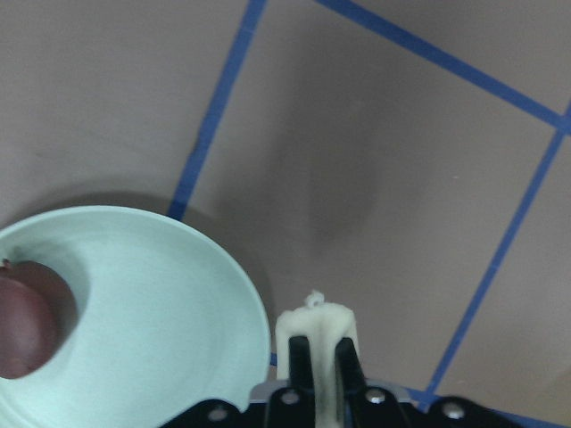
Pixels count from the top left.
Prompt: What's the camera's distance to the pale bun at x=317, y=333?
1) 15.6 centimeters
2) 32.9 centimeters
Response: 1

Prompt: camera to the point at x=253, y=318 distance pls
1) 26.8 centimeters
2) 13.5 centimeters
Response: 1

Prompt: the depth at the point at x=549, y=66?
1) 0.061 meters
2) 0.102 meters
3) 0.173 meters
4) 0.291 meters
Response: 4

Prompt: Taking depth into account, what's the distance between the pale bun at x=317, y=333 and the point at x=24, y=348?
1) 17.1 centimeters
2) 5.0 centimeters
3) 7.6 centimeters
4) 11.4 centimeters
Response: 1

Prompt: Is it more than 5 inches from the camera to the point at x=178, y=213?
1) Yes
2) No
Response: 1

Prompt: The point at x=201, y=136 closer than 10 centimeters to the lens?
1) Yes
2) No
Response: 2

